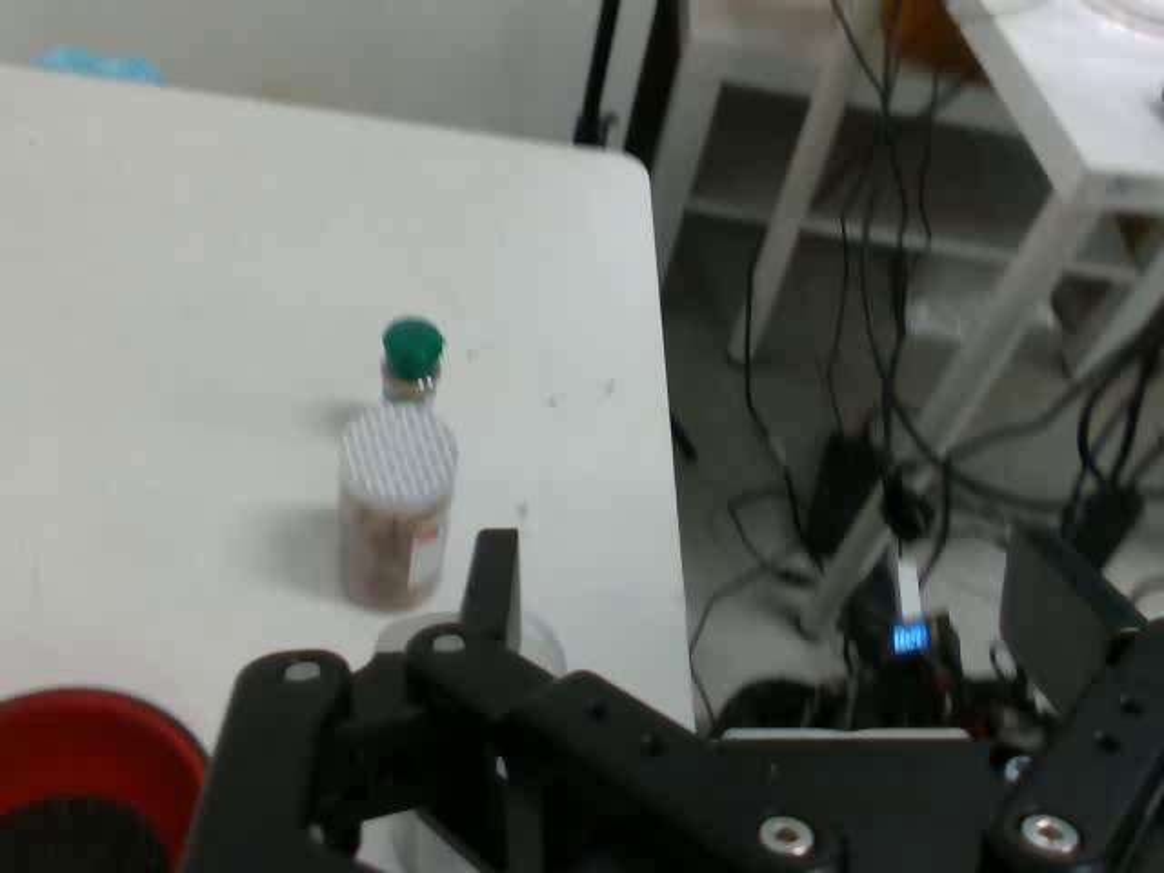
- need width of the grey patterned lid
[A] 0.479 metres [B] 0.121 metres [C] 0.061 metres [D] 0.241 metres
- C
